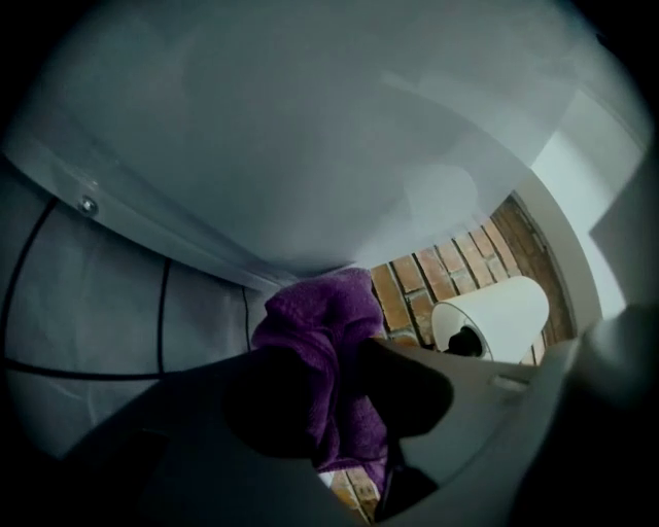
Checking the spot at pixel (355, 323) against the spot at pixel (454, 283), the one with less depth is the spot at pixel (355, 323).
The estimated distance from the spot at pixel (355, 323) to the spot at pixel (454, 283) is 33.1 centimetres.
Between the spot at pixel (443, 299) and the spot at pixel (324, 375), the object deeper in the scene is the spot at pixel (443, 299).
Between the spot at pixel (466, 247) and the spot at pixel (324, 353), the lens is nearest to the spot at pixel (324, 353).
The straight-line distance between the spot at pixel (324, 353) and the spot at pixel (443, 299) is 32.3 centimetres.
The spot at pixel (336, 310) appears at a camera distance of 9.1 centimetres.
